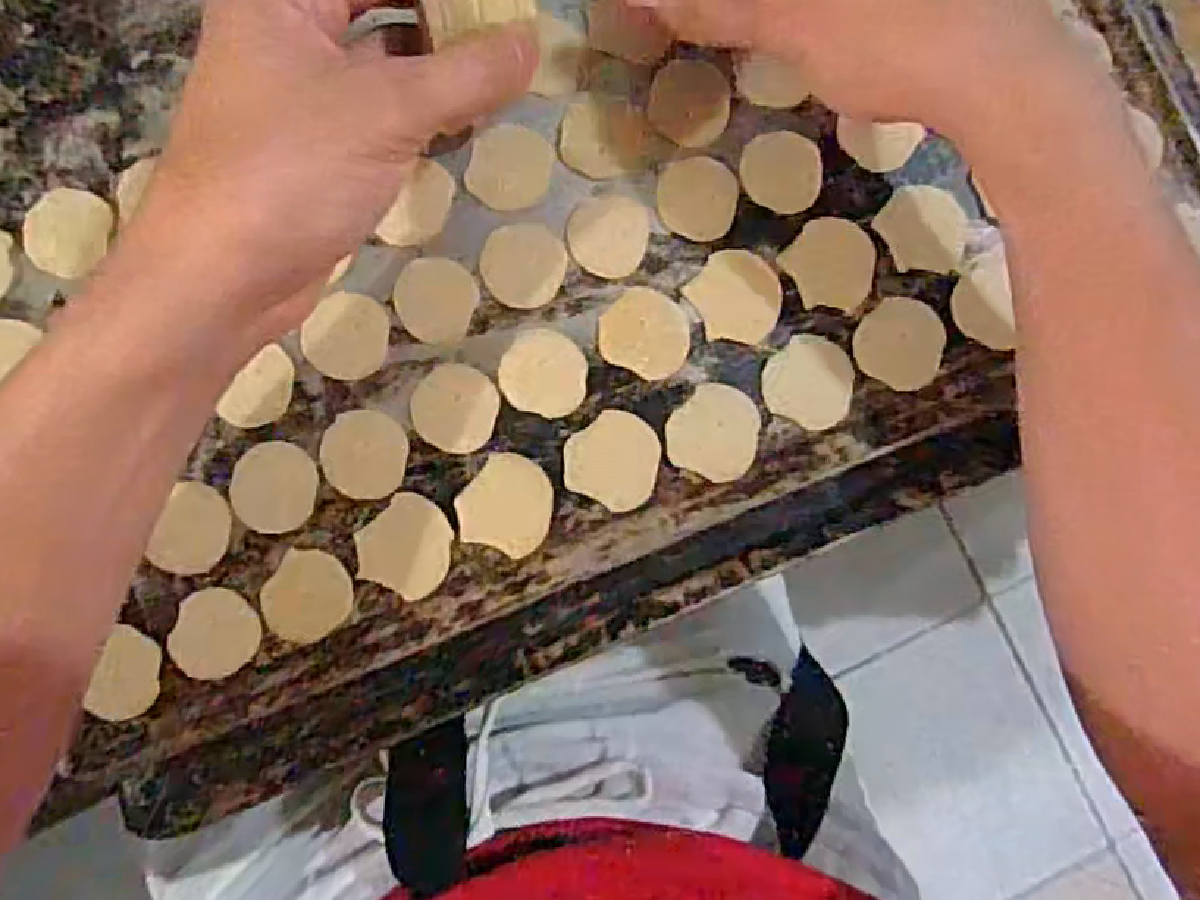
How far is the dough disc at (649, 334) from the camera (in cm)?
33.3
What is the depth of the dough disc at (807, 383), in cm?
33.2
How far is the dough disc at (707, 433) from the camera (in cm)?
32.8
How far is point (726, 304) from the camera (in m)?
0.334
